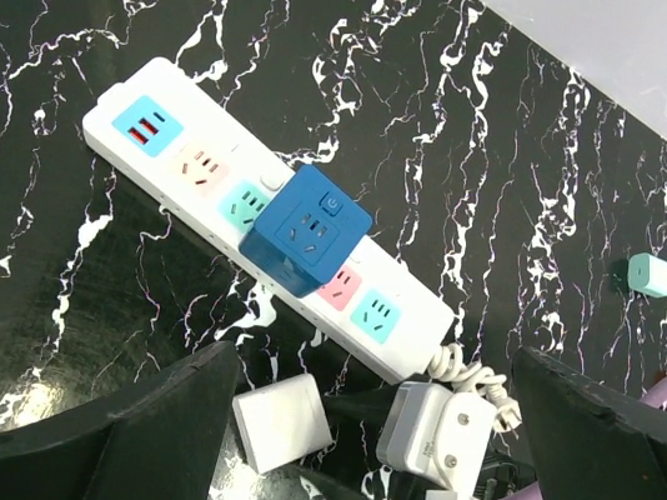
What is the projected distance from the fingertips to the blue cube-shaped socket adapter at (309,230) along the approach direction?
The blue cube-shaped socket adapter at (309,230) is 14.7 centimeters ahead.
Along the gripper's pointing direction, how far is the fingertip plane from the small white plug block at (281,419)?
7.2 centimeters in the pointing direction.
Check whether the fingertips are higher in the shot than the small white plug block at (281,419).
Yes.
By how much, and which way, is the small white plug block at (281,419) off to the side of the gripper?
My estimate is 6.8 centimeters left.
